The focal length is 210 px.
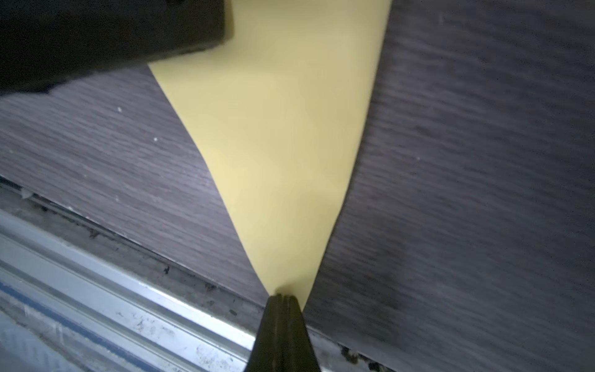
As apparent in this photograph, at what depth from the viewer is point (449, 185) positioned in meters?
0.07

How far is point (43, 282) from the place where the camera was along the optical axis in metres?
0.14

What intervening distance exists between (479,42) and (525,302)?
0.278 feet

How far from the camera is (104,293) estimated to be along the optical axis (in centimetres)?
12.7

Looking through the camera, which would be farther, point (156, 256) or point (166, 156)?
point (156, 256)

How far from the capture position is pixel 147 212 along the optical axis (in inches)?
4.17

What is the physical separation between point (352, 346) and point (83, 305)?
167 mm

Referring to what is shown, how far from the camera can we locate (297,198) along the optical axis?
0.274 feet

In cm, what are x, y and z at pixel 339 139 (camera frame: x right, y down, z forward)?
(1.8, -1.6, 7.4)

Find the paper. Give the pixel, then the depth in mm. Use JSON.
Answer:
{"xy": [289, 161], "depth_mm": 80}

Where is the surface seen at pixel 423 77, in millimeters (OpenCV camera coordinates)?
(43, -33, 66)

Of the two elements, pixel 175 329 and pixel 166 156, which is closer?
pixel 166 156

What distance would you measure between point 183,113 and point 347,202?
0.07 m

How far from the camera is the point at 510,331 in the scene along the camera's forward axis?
0.08 meters

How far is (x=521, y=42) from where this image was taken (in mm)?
59

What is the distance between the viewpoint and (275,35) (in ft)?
0.23

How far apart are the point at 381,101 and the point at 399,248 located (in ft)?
0.17
